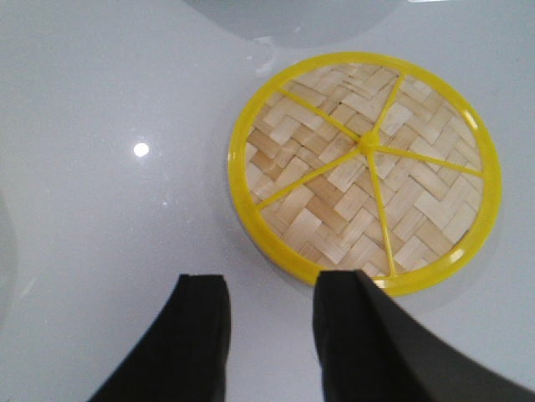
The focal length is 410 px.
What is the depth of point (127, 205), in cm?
34.8
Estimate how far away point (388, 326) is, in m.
0.084
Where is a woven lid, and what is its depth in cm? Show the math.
Pixel: (363, 163)
Edges: (229, 153), (500, 190)
Apparent size = √((500 − 229)² + (190 − 153)²) = 274 px
Physical size ≈ 21.9 cm
Distance from the camera = focal length × physical size / apparent size = 410 × 21.9 / 274 = 32.8 cm
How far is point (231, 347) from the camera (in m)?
0.305
